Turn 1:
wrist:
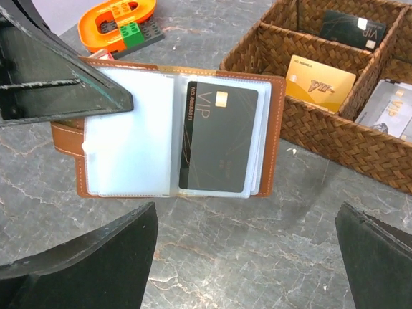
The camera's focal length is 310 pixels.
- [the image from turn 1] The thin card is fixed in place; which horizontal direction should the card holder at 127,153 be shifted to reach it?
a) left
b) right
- b)
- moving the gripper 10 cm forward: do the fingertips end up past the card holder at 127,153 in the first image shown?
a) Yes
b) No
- a)
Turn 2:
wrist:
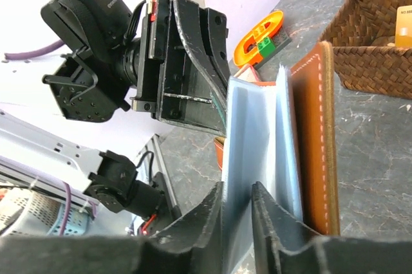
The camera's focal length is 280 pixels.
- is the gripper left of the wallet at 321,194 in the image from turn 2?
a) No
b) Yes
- b)
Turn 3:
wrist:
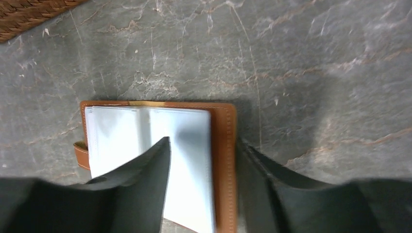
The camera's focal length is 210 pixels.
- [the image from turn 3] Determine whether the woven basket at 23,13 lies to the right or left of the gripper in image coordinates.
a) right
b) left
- b)
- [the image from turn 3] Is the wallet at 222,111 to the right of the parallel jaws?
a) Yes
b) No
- a)
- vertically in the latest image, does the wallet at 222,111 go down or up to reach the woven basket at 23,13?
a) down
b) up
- b)
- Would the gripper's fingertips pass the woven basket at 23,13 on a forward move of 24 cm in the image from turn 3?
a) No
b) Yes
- b)
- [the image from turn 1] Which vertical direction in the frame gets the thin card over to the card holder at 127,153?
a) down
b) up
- a)
